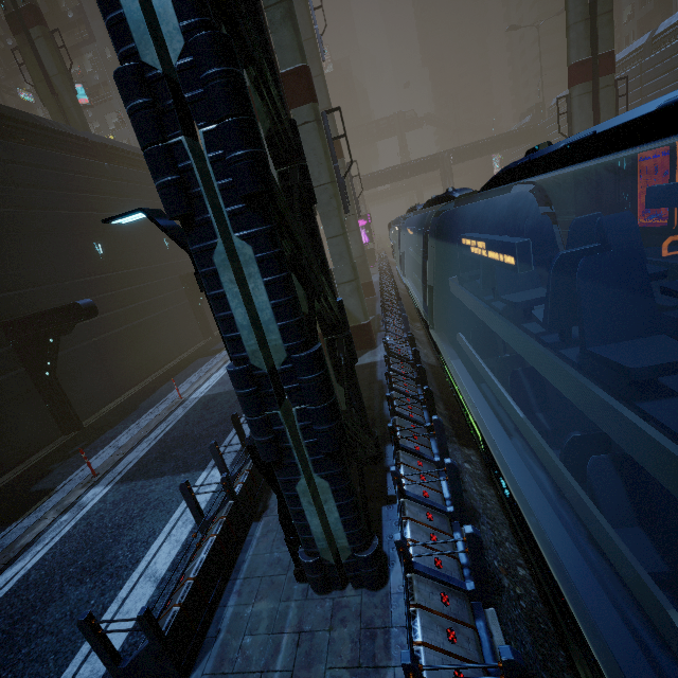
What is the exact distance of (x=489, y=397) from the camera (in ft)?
20.4

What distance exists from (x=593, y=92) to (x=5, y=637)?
30307 mm

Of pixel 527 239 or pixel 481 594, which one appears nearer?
pixel 527 239

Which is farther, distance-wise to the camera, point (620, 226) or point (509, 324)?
point (620, 226)

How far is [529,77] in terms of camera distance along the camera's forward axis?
75.2 meters

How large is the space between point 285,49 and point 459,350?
11.1 meters

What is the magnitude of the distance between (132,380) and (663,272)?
2089cm

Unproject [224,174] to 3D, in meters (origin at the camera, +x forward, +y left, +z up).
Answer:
(3.27, 1.11, 1.59)

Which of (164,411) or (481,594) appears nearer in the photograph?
(481,594)

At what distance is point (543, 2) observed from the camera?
217 ft

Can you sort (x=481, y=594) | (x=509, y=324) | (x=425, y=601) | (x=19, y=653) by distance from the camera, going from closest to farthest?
(x=509, y=324) → (x=425, y=601) → (x=481, y=594) → (x=19, y=653)

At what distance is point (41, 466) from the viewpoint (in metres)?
11.6

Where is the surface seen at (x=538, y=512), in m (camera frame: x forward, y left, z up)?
(3.01, -1.77, -1.54)

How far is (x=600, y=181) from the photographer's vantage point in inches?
795

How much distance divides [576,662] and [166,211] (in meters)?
5.68

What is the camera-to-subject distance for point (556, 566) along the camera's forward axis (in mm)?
2898

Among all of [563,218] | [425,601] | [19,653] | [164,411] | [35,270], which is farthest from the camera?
[563,218]

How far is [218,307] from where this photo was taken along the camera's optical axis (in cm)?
373

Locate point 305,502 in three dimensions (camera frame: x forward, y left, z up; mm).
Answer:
(4473, 440, -2159)

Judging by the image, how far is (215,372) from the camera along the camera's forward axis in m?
16.9

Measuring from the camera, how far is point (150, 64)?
119 inches

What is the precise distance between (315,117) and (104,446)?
44.4ft

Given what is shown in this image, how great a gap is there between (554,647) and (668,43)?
43.1 metres
